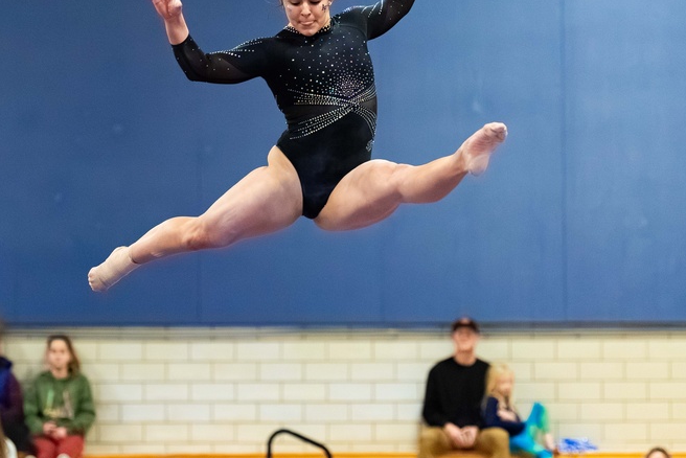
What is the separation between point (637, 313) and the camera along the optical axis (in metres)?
19.6

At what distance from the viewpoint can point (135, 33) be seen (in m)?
19.7

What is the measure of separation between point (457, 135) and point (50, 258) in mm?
3264

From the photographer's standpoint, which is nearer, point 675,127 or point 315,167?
point 315,167

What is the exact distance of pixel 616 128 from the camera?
65.2 ft

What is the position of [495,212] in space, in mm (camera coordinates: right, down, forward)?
(1172, -125, 19608)

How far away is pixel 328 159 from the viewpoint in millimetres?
10566

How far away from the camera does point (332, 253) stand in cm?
1952

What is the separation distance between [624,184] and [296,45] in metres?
9.64

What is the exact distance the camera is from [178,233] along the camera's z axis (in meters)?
10.6

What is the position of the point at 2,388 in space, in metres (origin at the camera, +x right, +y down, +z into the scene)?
(-2.42, 1.14, 18.09)

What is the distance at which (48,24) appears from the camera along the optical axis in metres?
19.7

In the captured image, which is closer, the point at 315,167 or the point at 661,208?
the point at 315,167

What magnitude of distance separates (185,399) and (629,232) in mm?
3662

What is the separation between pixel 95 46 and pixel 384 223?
2.63m

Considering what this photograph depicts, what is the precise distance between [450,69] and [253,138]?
1.63 meters

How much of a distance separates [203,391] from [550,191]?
3.09 metres

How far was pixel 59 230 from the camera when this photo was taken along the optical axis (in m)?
19.4

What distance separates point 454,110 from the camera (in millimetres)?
19673

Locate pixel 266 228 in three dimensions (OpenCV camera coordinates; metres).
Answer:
(-0.32, 0.00, 10.71)
